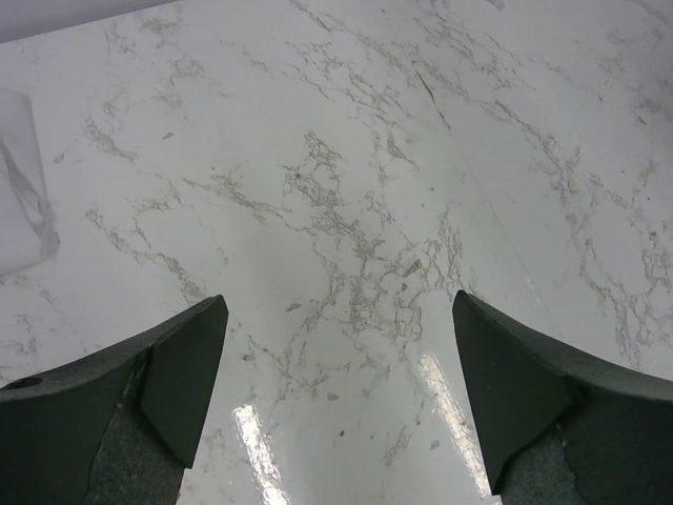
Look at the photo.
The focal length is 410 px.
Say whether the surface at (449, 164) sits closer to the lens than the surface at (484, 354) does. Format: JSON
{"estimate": false}
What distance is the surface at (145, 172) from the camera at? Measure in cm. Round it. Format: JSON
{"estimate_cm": 42}
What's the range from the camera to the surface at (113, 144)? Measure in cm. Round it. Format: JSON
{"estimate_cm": 43}
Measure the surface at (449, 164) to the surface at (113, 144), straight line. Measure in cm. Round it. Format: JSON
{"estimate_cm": 36}
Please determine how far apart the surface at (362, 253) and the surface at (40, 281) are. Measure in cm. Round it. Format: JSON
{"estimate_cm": 31}
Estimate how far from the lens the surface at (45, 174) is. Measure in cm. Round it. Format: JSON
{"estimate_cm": 41}
